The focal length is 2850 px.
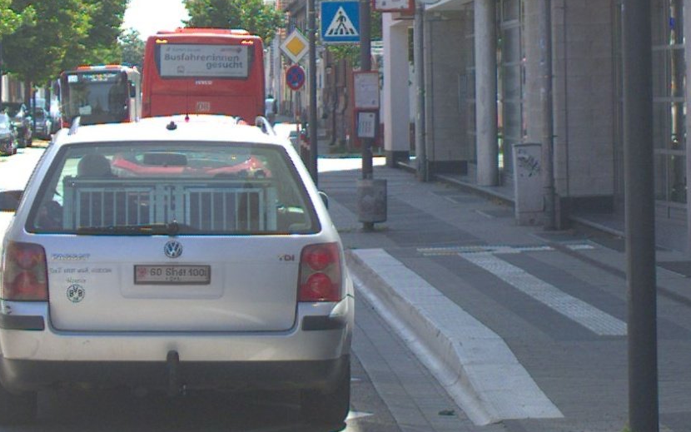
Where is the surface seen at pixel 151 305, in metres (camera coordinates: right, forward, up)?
(-0.85, 12.54, -0.39)

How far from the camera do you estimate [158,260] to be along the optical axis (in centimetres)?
1258

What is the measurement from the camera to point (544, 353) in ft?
53.8

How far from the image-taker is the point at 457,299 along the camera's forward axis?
20.7 meters

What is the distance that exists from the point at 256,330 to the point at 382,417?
6.28ft

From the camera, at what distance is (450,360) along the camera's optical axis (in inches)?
694

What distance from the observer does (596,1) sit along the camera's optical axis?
3339 centimetres

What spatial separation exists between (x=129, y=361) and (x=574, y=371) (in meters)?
3.91

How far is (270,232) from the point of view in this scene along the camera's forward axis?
13024mm

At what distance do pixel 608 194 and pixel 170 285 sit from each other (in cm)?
2125

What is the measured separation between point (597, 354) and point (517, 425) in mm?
2560

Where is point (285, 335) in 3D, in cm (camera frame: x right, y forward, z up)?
(-27, 1262, -53)

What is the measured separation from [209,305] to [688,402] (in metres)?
2.91

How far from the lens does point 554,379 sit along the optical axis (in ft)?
50.6

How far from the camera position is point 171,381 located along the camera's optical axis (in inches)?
494

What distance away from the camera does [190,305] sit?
1255 cm

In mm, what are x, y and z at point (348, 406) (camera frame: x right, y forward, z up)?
(11, 13275, -879)
